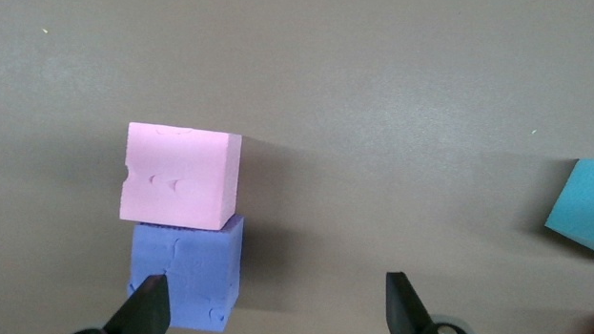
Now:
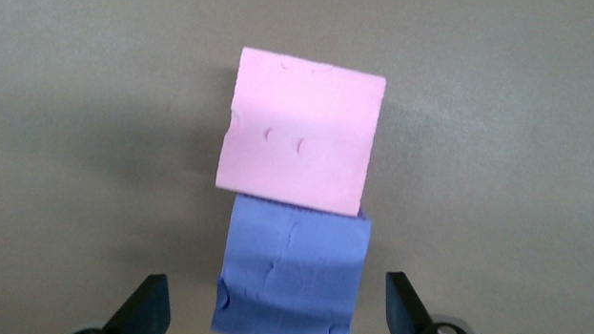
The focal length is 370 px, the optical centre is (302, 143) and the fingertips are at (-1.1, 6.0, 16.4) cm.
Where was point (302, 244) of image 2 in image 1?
[184, 253]
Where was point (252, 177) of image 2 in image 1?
[144, 210]
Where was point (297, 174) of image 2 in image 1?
[175, 205]
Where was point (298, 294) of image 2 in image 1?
[185, 289]
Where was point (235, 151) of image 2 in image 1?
[131, 193]
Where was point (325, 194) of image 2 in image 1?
[195, 217]
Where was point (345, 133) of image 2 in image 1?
[205, 174]
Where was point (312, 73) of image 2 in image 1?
[178, 135]
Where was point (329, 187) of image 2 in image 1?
[198, 212]
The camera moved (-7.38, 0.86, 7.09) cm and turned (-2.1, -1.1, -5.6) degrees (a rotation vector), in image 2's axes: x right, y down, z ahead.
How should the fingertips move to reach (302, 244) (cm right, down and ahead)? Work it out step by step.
In image 1: (184, 253)
Lens distortion: small
Corrected for the turn = (184, 253) rotated by (2.1, 1.1, 5.6) degrees = (184, 226)
Parallax in x = 184 - 302 = -118 px
Pixels from centre = 184 - 302 = -118 px
Depth = (focal length * move right - pixels from centre * move ahead) / parallax = (370 * (-7.38) - (-118) * 7.09) / (-118) = (-2730.6 - (-836.62)) / (-118) = -1893.98 / (-118) = 16.1 cm
Right of the camera = (x - centre x) * depth / focal length = (302 - 302) * 16.1 / 370 = 0.0 cm
Down from the camera = (y - centre y) * depth / focal length = (244 - 143) * 16.1 / 370 = 4.4 cm
Offset = (right, down, depth) - fingertips = (0.0, 4.4, 16.1) - (-1.1, 6.0, 16.4) = (1.1, -1.6, -0.3) cm
Would the fingertips close on that exact spot? maybe
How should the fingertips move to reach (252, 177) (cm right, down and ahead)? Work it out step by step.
In image 1: (144, 210)
Lens distortion: small
Corrected for the turn = (144, 210) rotated by (2.1, 1.1, 5.6) degrees = (148, 180)
Parallax in x = 148 - 252 = -104 px
Pixels from centre = 148 - 302 = -154 px
Depth = (focal length * move right - pixels from centre * move ahead) / parallax = (370 * (-7.38) - (-154) * 7.09) / (-104) = (-2730.6 - (-1091.86)) / (-104) = -1638.74 / (-104) = 15.8 cm
Right of the camera = (x - centre x) * depth / focal length = (252 - 302) * 15.8 / 370 = -2.1 cm
Down from the camera = (y - centre y) * depth / focal length = (177 - 143) * 15.8 / 370 = 1.5 cm
Offset = (right, down, depth) - fingertips = (-2.1, 1.5, 15.8) - (-1.1, 6.0, 16.4) = (-1.0, -4.5, -0.6) cm
Would the fingertips close on that exact spot? no
